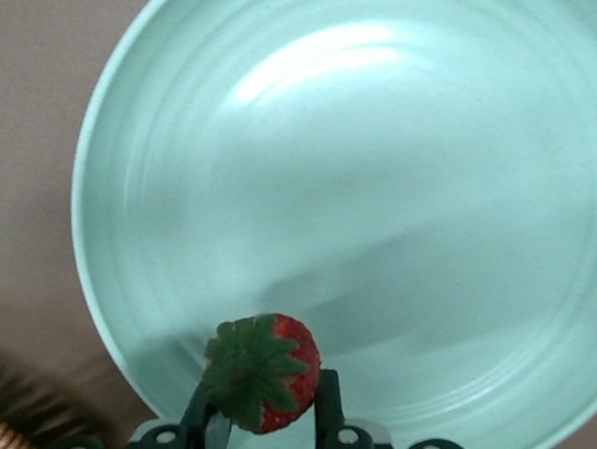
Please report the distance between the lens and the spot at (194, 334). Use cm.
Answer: About 17.9 cm.
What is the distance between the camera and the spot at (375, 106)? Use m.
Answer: The camera is 0.167 m from the spot at (375, 106).
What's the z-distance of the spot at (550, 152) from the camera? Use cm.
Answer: 17.1 cm or so.
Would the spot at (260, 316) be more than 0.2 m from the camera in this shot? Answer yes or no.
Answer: No.
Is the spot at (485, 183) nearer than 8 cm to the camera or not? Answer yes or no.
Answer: No.
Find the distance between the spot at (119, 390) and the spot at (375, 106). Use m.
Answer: I'd say 0.145 m.
